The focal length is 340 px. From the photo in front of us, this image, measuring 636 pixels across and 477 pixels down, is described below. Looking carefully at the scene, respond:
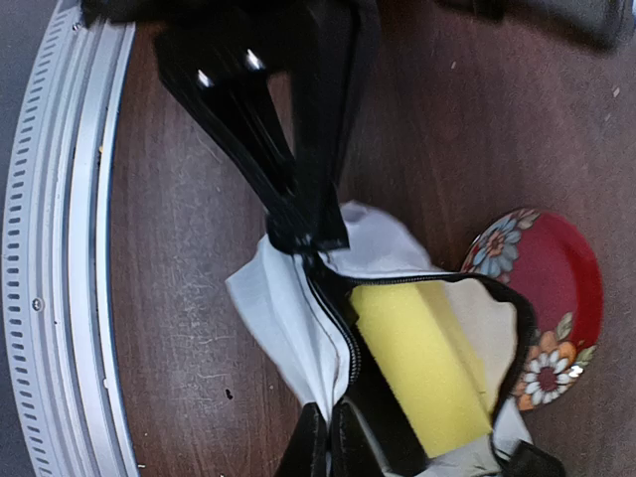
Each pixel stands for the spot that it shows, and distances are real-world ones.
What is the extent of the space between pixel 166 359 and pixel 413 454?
0.18 metres

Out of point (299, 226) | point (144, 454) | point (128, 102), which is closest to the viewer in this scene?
point (299, 226)

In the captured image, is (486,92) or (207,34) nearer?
(207,34)

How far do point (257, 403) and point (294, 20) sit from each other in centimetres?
22.1

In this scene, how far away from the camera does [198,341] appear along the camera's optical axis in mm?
213

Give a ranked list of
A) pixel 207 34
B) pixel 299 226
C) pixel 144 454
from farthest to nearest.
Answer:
pixel 144 454 > pixel 299 226 > pixel 207 34

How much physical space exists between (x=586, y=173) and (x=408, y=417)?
0.28 m

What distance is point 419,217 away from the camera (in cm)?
22.8

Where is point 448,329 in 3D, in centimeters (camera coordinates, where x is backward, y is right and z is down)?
(-12.1, 4.9, 3.6)

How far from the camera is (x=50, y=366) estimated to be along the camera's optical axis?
0.658 feet

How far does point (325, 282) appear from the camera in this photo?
12.2 centimetres

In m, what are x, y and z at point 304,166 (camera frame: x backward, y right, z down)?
(-0.101, -0.006, -0.021)

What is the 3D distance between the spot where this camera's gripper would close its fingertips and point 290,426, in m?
0.14

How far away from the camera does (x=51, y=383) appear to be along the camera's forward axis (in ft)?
0.65

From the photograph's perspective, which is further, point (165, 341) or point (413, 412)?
point (165, 341)

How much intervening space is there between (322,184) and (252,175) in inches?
0.97

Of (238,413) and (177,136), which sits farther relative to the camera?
(177,136)

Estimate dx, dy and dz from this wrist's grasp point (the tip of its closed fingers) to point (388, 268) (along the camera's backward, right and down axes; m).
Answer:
(-0.037, 0.024, -0.042)

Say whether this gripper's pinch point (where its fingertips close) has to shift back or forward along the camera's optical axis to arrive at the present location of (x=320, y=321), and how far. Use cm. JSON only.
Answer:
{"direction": "forward", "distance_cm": 1.8}

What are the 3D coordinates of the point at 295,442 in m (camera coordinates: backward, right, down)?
(-0.069, -0.006, 0.049)

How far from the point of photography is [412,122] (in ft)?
0.78

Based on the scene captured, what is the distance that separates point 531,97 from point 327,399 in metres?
0.30

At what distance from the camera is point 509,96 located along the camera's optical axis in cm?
24.5

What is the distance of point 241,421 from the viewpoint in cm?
20.7

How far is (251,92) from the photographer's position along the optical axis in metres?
0.11

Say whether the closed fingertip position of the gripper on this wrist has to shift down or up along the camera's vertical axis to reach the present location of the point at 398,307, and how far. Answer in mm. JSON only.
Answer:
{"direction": "up", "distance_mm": 28}

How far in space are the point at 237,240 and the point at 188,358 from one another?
3.52 inches
